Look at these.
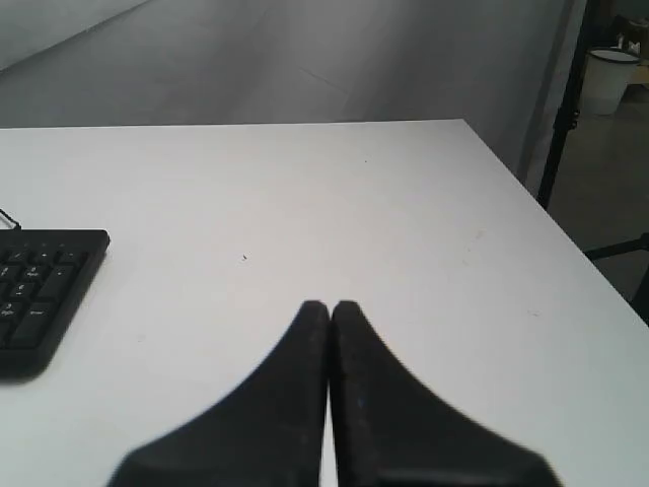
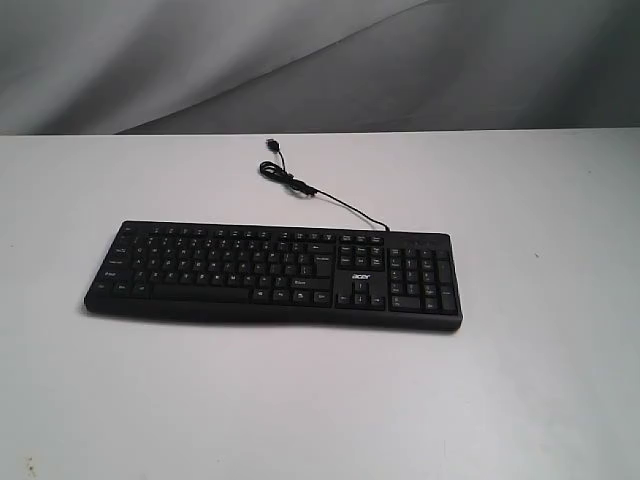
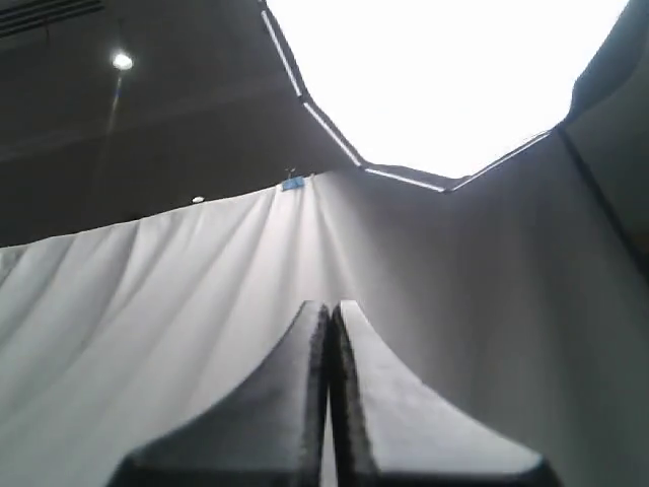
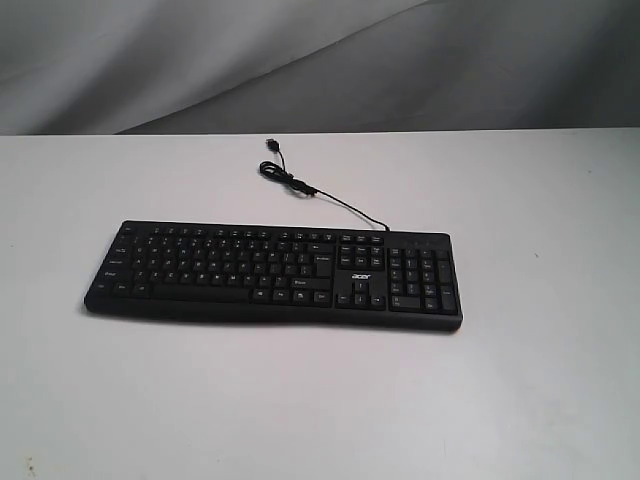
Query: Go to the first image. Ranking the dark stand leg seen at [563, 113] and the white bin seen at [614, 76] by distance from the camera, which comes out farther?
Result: The white bin.
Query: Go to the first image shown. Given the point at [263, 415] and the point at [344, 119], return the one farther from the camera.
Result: My answer is the point at [344, 119].
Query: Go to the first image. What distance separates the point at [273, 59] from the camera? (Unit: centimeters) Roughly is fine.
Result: I'd say 87 cm.
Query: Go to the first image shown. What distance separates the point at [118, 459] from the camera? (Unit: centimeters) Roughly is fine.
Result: It's about 27 cm away.
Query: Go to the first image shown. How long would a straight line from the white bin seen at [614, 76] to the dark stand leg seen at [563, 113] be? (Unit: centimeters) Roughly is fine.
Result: Somewhere around 247 cm.
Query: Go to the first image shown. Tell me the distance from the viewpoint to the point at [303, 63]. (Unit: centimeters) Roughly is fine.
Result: That's 88 cm.
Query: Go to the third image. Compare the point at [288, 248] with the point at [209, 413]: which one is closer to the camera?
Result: The closer one is the point at [209, 413].
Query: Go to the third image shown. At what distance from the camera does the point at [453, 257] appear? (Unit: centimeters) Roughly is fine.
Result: 65 cm or so.
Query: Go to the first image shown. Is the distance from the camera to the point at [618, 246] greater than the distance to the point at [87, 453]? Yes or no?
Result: yes
